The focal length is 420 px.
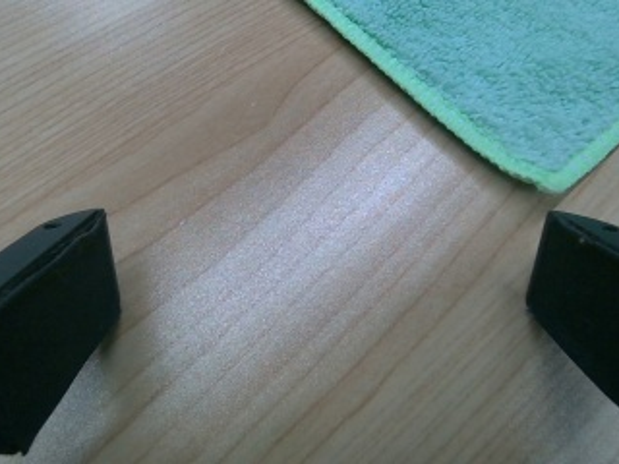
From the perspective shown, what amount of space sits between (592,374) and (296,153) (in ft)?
0.259

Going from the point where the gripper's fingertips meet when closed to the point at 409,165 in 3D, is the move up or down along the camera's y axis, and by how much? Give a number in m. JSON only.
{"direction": "up", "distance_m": 0.020}

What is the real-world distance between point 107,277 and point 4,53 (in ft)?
0.300

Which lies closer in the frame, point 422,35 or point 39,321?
point 39,321

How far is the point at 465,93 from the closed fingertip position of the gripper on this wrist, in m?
0.057

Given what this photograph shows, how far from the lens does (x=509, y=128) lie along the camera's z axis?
0.383 feet

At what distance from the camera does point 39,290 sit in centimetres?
6.1

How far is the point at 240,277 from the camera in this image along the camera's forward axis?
0.098 m

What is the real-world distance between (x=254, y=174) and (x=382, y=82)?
4.7cm

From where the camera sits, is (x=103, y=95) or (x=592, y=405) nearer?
(x=592, y=405)

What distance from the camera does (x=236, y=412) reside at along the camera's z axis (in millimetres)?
87

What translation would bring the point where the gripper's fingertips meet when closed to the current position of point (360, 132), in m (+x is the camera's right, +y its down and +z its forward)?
(0.008, -0.029, 0.003)

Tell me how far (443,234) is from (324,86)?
0.177ft

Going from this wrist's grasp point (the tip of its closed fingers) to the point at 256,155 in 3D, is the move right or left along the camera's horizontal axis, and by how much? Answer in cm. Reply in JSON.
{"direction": "left", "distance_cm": 2.0}

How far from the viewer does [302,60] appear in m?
0.124

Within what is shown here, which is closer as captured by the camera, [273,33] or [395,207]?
[395,207]

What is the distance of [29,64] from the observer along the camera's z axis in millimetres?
120

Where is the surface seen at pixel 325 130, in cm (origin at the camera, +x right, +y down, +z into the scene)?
(0.4, -2.8, 11.5)

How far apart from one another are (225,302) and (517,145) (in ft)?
0.286

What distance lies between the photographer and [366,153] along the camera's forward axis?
112mm

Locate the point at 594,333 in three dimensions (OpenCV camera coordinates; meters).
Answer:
(0.049, 0.017, 0.073)

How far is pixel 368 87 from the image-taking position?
121mm

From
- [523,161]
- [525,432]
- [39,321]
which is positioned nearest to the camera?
[39,321]

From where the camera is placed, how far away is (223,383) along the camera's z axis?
0.089m

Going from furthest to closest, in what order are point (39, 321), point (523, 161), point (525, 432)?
point (523, 161) → point (525, 432) → point (39, 321)

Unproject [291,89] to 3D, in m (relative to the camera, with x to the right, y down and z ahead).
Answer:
(-0.005, -0.041, 0.120)

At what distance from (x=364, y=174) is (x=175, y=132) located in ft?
0.172
